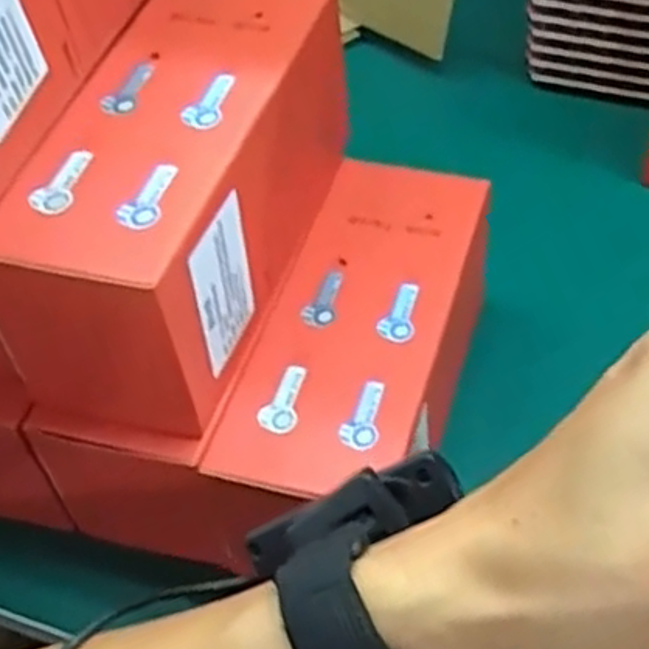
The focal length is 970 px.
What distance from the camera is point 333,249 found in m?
0.433

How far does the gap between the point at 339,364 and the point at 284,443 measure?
4.2cm

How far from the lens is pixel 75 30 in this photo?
374 mm

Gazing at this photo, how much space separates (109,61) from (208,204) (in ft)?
0.302

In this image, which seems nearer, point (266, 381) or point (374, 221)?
point (266, 381)

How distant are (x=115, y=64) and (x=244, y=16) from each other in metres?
0.057

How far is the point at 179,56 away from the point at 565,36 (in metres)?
0.302

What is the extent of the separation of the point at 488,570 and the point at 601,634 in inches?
1.18

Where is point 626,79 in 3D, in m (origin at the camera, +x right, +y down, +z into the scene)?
(0.189, -0.151, 0.599)

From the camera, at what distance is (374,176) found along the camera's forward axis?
464 mm

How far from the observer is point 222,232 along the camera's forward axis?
1.150 ft

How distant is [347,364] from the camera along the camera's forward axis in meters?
0.394

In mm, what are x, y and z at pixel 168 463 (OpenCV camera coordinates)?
(-58, 53, 370)

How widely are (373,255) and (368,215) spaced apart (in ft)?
0.080

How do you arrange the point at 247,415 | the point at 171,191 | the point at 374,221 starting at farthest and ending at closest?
1. the point at 374,221
2. the point at 247,415
3. the point at 171,191

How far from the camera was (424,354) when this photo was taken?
1.281 ft

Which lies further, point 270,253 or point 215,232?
point 270,253

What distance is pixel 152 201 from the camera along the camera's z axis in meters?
0.334

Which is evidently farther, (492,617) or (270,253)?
(270,253)

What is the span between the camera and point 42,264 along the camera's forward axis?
1.064 feet

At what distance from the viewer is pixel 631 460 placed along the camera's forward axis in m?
0.212

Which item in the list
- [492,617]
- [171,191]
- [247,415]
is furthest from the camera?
[247,415]

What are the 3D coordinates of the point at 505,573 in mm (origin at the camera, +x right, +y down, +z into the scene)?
(43, 59, 223)
